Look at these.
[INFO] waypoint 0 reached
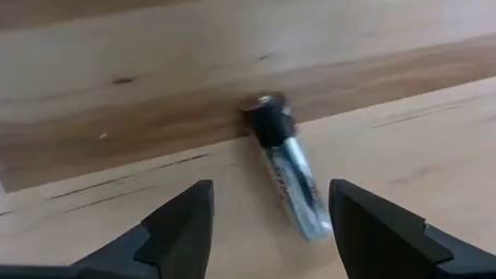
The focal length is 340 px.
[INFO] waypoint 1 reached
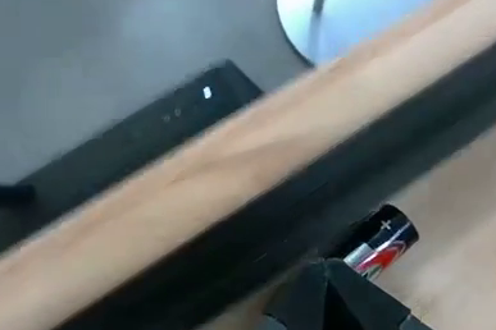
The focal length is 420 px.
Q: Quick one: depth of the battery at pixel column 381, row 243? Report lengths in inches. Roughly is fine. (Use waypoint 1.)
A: Around 4 in.
